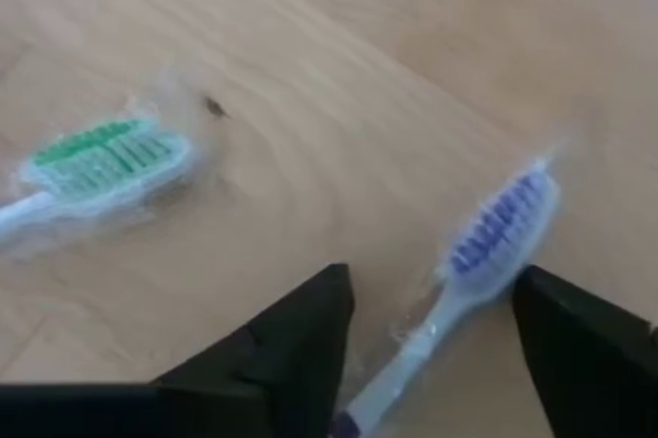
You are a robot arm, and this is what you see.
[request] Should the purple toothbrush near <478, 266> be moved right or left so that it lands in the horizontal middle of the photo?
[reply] Left
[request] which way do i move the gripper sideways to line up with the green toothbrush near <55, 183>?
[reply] Left
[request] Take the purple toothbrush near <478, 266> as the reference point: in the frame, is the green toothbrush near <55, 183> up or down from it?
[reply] Up
